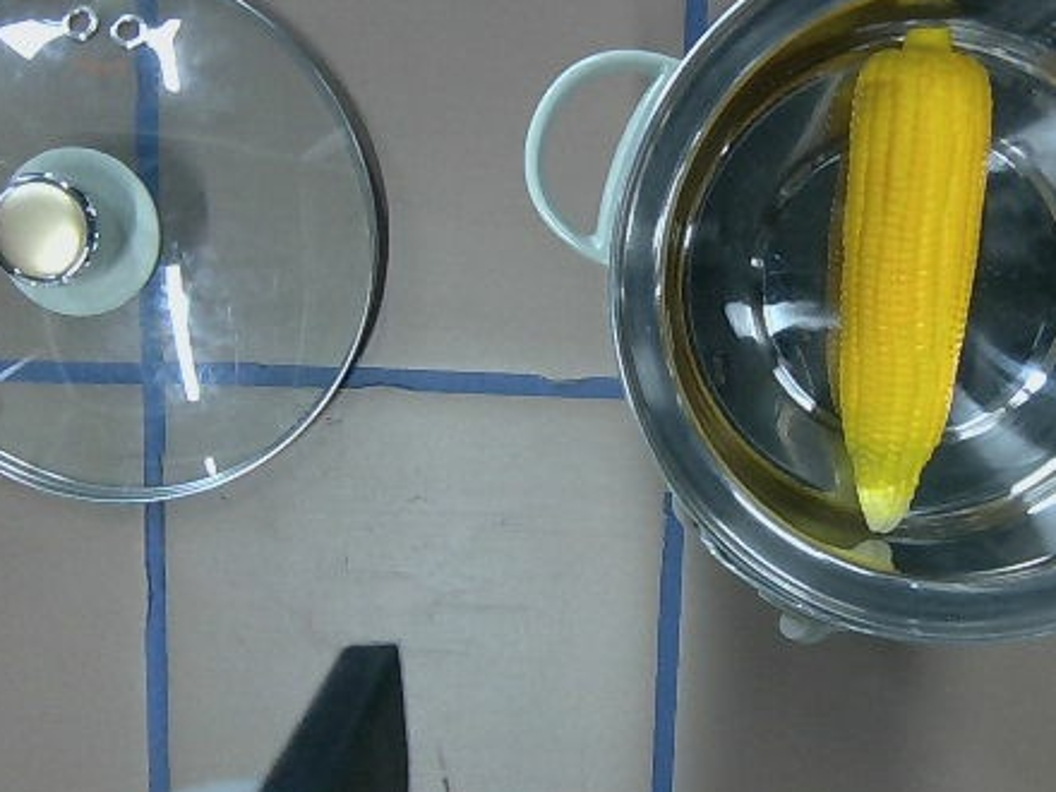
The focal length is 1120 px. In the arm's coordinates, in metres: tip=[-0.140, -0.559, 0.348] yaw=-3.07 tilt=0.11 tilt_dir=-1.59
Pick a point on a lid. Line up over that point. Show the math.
Lid: pixel (128, 217)
Where the gripper would land: (702, 455)
Offset right in the picture ~ -0.232 m
Offset up in the picture ~ 0.089 m
Picture right, in the arm's axes = (cos(yaw), sin(yaw)) = (cos(-3.07), sin(-3.07)) = (-0.997, -0.072)
Picture up, in the arm's axes = (-sin(yaw), cos(yaw)) = (0.072, -0.997)
Move = offset right * picture right + offset up * picture up = -0.232 * (-0.997, -0.072) + 0.089 * (0.072, -0.997) = (0.238, -0.072) m
New position = tip + move = (-0.140, -0.559) + (0.238, -0.072) = (0.098, -0.631) m
Distance to move = sqrt(0.238**2 + (-0.072)**2) = 0.249 m
Lined up before moving (within 0.02 m)? 0.249 >= 0.02, so no
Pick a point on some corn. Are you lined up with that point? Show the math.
Corn: pixel (918, 150)
Where the gripper would land: (702, 455)
Offset right in the picture ~ 0.079 m
Offset up in the picture ~ 0.103 m
Picture right, in the arm's axes = (cos(yaw), sin(yaw)) = (cos(-3.07), sin(-3.07)) = (-0.997, -0.072)
Picture up, in the arm's axes = (-sin(yaw), cos(yaw)) = (0.072, -0.997)
Move = offset right * picture right + offset up * picture up = 0.079 * (-0.997, -0.072) + 0.103 * (0.072, -0.997) = (-0.071, -0.108) m
New position = tip + move = (-0.140, -0.559) + (-0.071, -0.108) = (-0.211, -0.667) m
Distance to move = sqrt((-0.071)**2 + (-0.108)**2) = 0.129 m
Lined up (within 0.02 m)? 0.129 >= 0.02, so no
